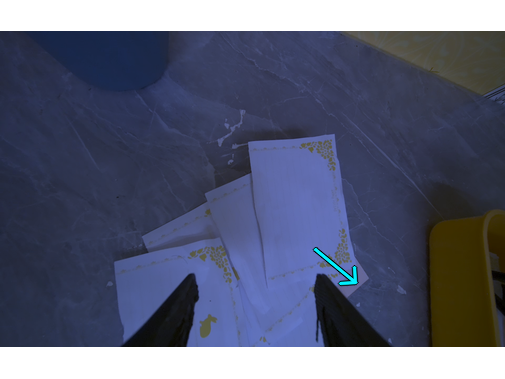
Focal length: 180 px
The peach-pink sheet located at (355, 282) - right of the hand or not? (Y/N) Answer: Y
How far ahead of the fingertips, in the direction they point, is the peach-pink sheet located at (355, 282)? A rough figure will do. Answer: 7 cm
